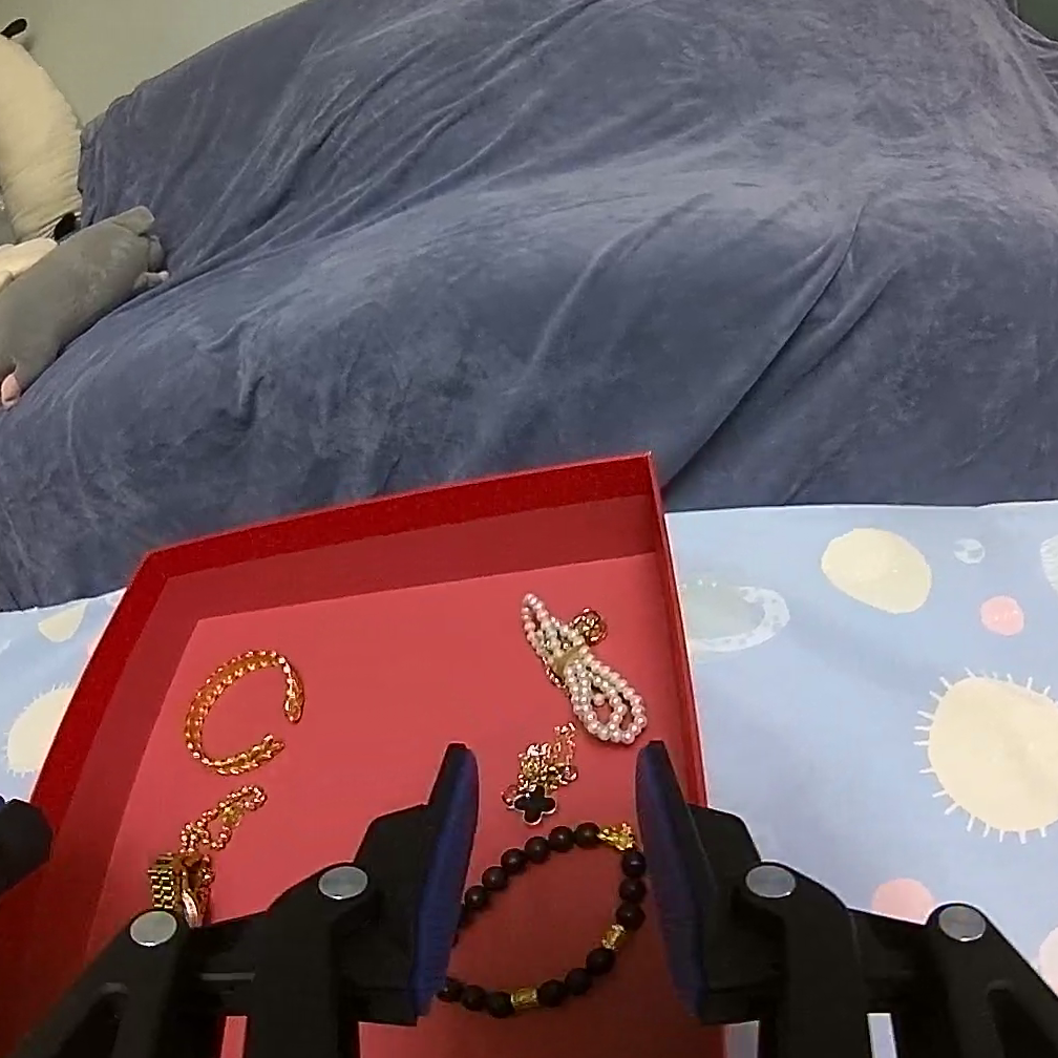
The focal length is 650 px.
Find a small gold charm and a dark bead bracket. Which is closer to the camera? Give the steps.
Small gold charm: at (548, 764), depth ≈ 20.6 cm
Dark bead bracket: at (630, 916), depth ≈ 16.4 cm
Comparison: 16.4 < 20.6
Closer to the camera: dark bead bracket
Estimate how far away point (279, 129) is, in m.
0.873
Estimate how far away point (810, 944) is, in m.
0.064
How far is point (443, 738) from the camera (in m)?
0.224
